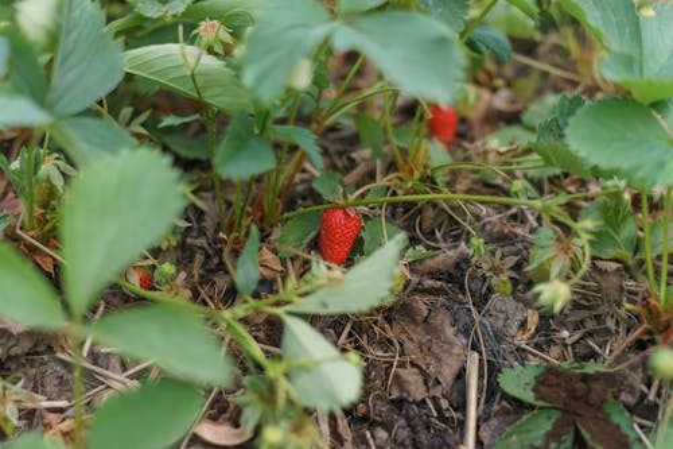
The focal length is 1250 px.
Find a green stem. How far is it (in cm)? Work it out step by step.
Pixel: (648, 242)
Endpoints: (642, 190), (652, 293)
Size in the image = √((652 - 642)² + (293 - 190)²) = 103 px
Actual size ≈ 4.8 cm
Distance from the camera = focal length × actual size / size in the image = 1250 × 4.8 / 103 = 58.3 cm
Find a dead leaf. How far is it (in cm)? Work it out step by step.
Pixel: (221, 433)
Endpoints: (194, 429), (251, 437)
Size in the image = √((251 - 194)² + (437 - 429)²) = 58 px
Actual size ≈ 2.6 cm
Distance from the camera = focal length × actual size / size in the image = 1250 × 2.6 / 58 = 56.0 cm
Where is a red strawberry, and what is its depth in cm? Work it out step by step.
Pixel: (338, 233)
Endpoints: (331, 262), (346, 208)
Size in the image = √((346 - 331)² + (262 - 208)²) = 56 px
Actual size ≈ 2.8 cm
Distance from the camera = focal length × actual size / size in the image = 1250 × 2.8 / 56 = 62.5 cm
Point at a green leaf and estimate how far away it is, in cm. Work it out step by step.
Pixel: (115, 219)
Endpoints: (67, 298), (156, 151)
Size in the image = √((156 - 67)² + (298 - 151)²) = 172 px
Actual size ≈ 6.7 cm
Distance from the camera = focal length × actual size / size in the image = 1250 × 6.7 / 172 = 48.7 cm
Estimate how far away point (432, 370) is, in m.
0.597
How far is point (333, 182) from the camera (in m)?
0.669
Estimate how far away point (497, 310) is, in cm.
62.2
